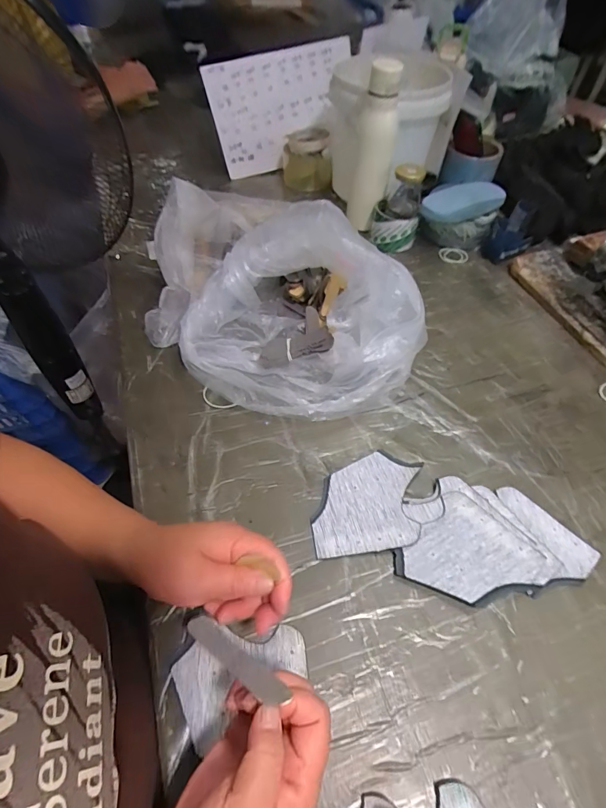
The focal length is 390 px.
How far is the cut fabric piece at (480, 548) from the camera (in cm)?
38.5
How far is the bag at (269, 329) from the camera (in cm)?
52.2
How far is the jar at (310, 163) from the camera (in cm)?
83.8
